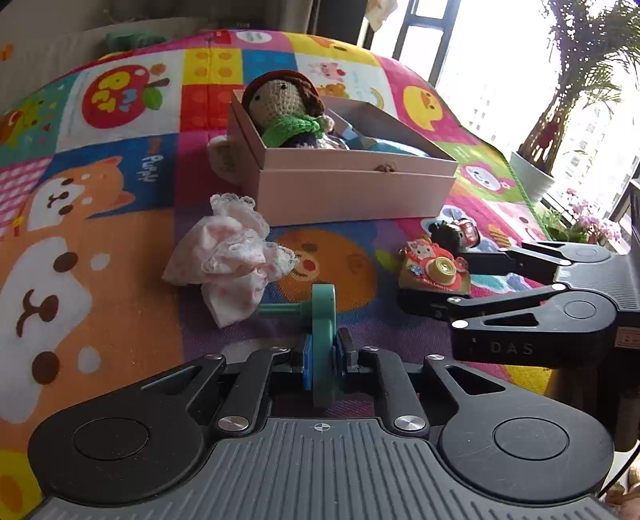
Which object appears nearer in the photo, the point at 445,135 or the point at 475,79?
the point at 445,135

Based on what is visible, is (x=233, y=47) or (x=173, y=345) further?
(x=233, y=47)

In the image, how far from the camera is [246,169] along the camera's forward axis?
24.5 centimetres

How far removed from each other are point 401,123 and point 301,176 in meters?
0.197

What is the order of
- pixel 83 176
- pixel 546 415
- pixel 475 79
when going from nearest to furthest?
pixel 546 415 < pixel 83 176 < pixel 475 79

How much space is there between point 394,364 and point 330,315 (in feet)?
0.171

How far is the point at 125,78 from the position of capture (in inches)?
12.82

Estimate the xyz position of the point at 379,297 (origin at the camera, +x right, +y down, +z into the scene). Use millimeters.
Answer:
(42, 23, 209)

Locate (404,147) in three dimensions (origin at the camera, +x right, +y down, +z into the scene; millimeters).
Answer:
(87, -123, 288)

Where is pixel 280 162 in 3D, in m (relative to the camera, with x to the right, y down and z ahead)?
(-0.029, -0.072, 0.201)

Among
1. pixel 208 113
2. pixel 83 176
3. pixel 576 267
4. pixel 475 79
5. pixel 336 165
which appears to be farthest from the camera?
pixel 475 79

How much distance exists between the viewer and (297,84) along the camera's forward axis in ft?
0.815

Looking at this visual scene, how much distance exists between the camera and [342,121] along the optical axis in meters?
0.328

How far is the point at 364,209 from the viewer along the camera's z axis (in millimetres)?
262

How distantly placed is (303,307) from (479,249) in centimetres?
21.9

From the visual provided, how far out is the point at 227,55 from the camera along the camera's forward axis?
40.2cm

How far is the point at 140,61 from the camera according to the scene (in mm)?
341

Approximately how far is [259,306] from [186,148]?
0.260 metres

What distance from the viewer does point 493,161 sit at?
0.533 meters

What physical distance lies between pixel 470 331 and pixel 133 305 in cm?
19.1

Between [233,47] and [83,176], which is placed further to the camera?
[233,47]

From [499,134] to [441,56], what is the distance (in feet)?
3.043

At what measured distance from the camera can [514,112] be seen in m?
1.795
